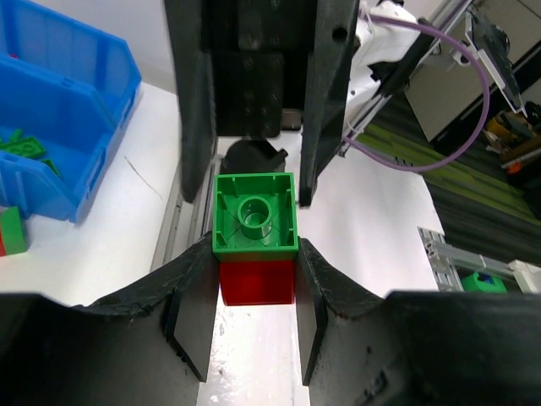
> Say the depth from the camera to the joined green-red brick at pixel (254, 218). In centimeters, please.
Depth: 13.9 centimeters.
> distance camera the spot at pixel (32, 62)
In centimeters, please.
55.9 centimeters, roughly.
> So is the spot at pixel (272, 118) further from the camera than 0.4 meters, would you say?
No.
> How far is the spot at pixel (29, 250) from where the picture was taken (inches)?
Maybe 15.7 inches.
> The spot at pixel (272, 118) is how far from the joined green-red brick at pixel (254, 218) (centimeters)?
8.4 centimeters or so.
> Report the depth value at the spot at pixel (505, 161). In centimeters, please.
Roughly 386.3 centimeters.
